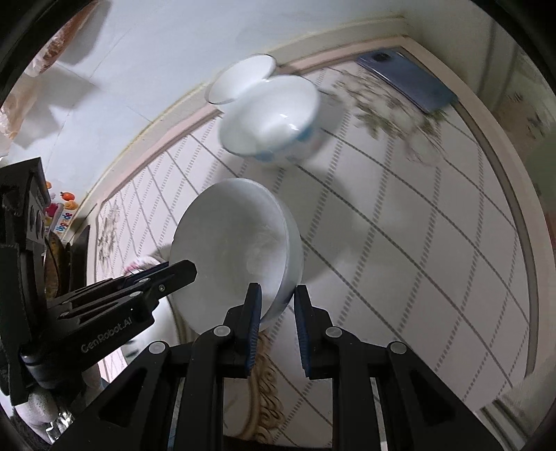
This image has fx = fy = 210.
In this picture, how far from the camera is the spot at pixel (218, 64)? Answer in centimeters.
The spot at pixel (218, 64) sits about 26.5 centimeters away.
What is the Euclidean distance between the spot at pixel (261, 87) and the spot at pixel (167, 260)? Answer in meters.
roughly 0.263 meters
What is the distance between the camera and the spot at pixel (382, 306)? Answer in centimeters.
Looks like 16.2 centimeters.
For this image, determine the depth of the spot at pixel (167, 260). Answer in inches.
Looks like 11.2 inches.
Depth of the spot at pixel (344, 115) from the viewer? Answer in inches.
I'd estimate 8.5 inches.
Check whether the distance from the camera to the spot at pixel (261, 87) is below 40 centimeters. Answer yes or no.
Yes.
